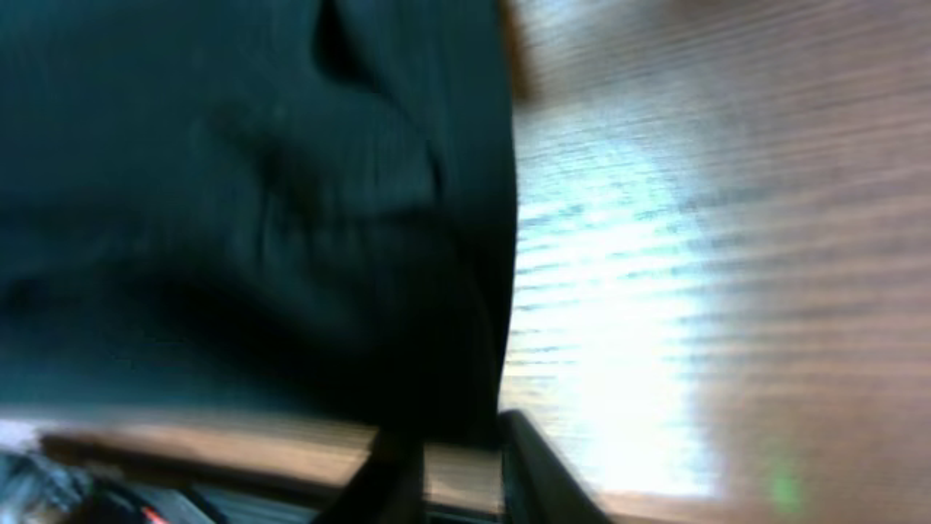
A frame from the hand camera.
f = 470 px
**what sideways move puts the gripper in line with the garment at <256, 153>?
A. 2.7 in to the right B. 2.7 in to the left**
B

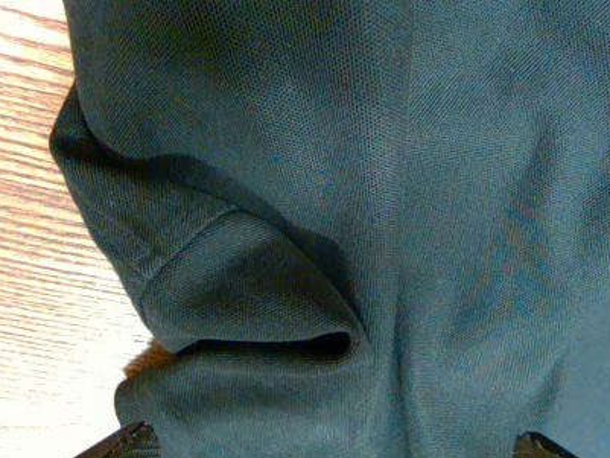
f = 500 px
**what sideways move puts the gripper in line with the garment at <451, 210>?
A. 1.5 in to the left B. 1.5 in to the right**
B

